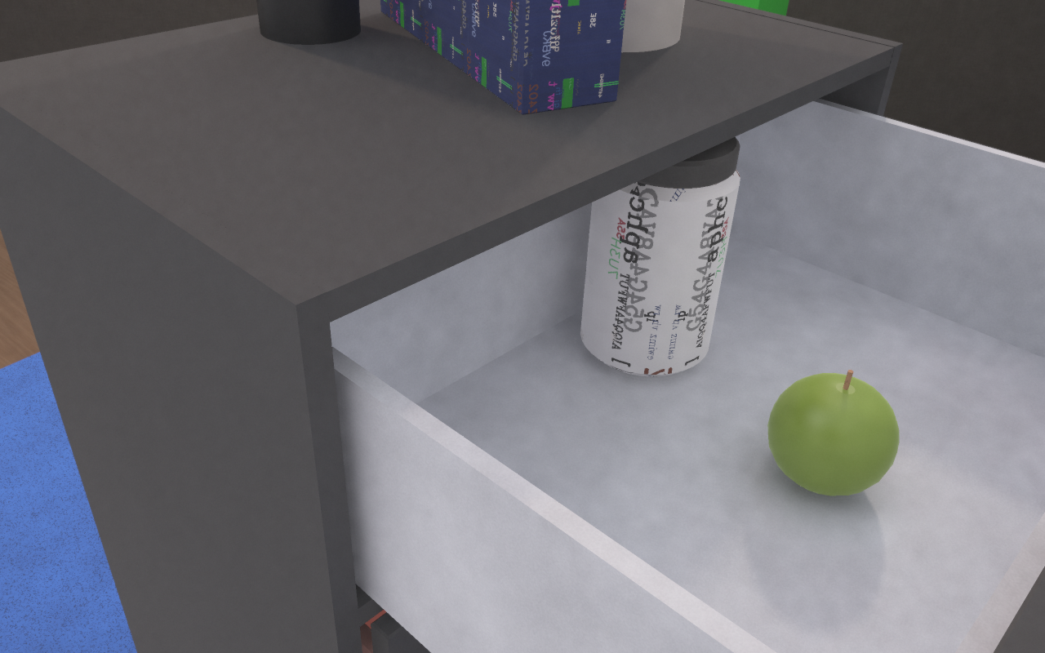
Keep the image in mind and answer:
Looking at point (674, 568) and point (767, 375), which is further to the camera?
point (767, 375)

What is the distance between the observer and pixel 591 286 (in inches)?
20.01

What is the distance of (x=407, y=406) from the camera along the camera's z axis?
12.12 inches

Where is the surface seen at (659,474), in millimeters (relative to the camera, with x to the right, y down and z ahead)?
(69, 75, 451)

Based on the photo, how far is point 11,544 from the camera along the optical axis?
1.025 meters

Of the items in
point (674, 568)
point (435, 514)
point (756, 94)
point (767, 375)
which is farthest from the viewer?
point (767, 375)

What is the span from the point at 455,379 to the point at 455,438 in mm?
214

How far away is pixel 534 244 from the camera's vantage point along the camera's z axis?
511 mm

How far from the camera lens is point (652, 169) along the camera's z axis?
407 millimetres

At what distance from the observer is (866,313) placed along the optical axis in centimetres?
58.8

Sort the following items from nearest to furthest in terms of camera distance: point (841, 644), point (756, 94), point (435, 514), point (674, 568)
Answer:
point (435, 514) → point (841, 644) → point (674, 568) → point (756, 94)

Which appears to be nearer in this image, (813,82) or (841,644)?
(841,644)

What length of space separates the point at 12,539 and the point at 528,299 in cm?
82.4

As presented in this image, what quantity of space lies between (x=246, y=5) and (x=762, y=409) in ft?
10.136

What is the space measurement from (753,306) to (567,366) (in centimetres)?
14.7

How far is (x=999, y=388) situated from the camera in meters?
0.523

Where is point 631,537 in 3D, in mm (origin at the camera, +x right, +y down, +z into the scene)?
(51, 99, 414)

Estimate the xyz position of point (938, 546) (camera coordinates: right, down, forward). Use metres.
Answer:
(0.196, 0.103, 0.417)

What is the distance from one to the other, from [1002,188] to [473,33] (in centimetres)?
32.8

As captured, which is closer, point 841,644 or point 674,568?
point 841,644

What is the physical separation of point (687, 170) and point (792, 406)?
12.7 centimetres

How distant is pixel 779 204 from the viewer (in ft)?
2.101

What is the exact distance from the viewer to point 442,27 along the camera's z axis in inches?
19.54
